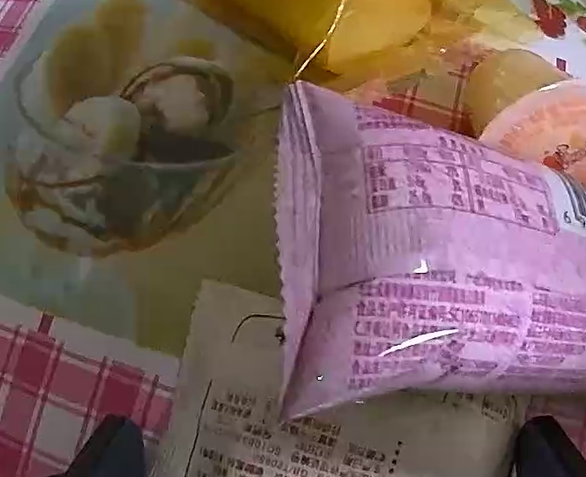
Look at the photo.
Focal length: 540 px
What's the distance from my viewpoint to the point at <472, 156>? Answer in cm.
The camera is 9.0 centimetres from the point at <472, 156>.
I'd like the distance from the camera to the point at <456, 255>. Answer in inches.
I'd estimate 3.1 inches.
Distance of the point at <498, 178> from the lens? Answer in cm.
Around 8.9 centimetres.
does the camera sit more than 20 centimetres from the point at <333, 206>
no
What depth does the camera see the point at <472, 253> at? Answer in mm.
81 millimetres, roughly.
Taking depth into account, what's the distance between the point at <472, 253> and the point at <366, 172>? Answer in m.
0.022 metres or so.
